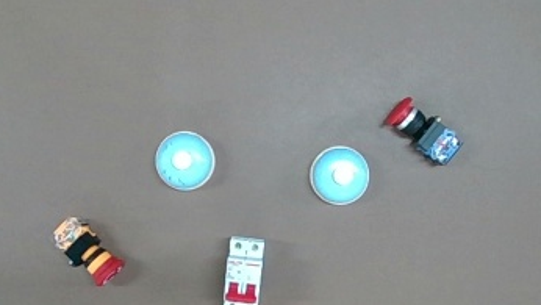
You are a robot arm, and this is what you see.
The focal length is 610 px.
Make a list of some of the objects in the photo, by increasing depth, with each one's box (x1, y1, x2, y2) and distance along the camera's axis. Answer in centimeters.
- light blue round disc: [310, 145, 369, 205], 63.1 cm
- light blue round disc: [155, 131, 216, 191], 63.4 cm
- yellow black toy figure: [53, 217, 125, 286], 64.3 cm

